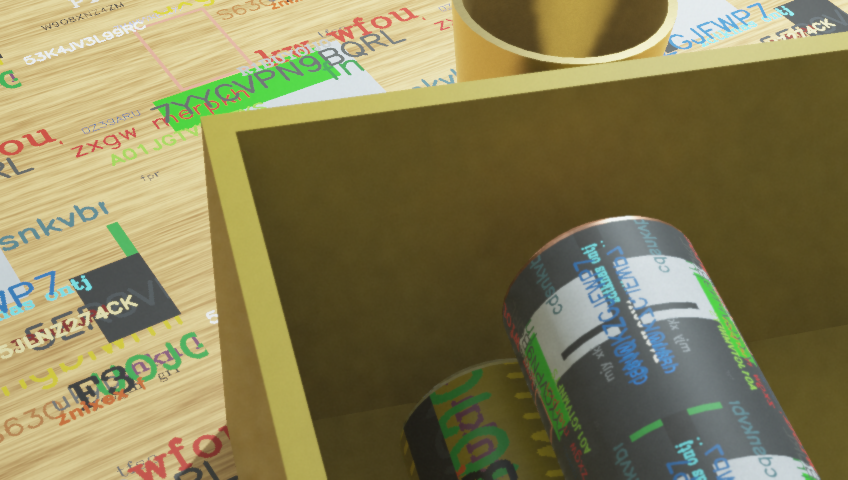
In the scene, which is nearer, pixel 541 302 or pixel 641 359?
pixel 641 359

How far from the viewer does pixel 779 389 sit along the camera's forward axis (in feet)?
1.48

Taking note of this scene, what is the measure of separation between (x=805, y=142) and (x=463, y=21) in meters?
0.11

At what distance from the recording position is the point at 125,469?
0.42 metres

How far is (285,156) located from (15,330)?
148 mm

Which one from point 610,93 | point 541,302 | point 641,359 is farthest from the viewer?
point 610,93

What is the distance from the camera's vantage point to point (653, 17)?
45.9 centimetres

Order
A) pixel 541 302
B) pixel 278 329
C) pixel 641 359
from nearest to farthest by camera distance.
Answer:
pixel 278 329 < pixel 641 359 < pixel 541 302

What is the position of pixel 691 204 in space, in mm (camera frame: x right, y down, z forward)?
(77, -10, 410)

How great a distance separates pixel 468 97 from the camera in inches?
14.23

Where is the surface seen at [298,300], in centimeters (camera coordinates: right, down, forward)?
(-3.5, 1.7, 39.5)

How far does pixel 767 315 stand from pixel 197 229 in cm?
19.4

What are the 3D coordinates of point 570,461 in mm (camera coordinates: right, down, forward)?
(34, 51, 330)

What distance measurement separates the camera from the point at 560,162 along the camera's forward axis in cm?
38.4

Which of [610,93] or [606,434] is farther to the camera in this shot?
[610,93]

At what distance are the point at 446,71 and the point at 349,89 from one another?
0.132 feet

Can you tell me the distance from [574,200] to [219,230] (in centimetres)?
10.4

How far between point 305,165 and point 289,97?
19.2 centimetres

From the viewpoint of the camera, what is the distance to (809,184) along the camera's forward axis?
41.7cm

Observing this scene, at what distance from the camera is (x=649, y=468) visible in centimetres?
30.8

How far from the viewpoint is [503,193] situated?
387 mm

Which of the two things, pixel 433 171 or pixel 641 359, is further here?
pixel 433 171

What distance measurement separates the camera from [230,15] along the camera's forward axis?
0.59 metres
